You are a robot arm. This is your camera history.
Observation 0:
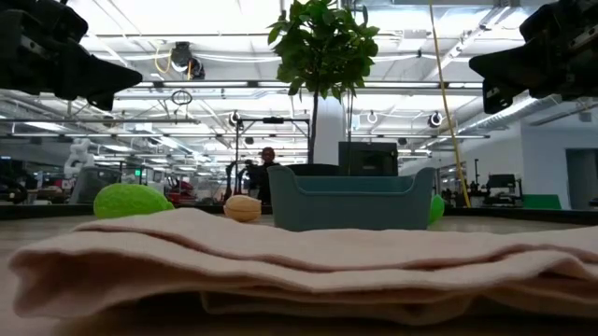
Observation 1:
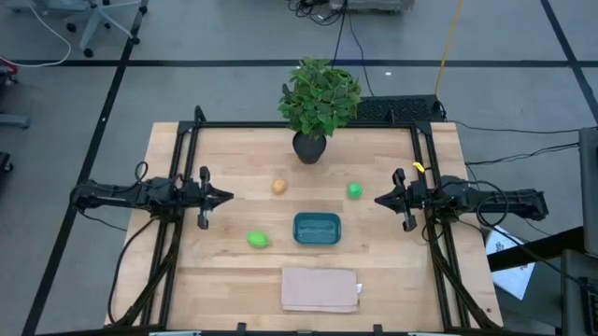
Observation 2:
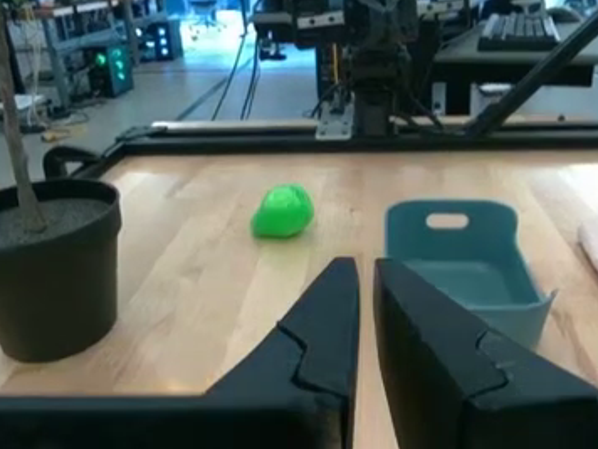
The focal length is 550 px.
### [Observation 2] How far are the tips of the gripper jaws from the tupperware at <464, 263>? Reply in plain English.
From the fingertips, the distance to the tupperware at <464, 263> comes to 360 millimeters.

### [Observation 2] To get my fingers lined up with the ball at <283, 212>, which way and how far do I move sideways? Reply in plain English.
Compared with the fingertips, the ball at <283, 212> sits off to the side by 44 millimeters left.

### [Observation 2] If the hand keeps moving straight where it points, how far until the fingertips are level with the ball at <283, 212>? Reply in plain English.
Only counting the approach direction, the ball at <283, 212> is forward of the fingertip plane by 374 millimeters.

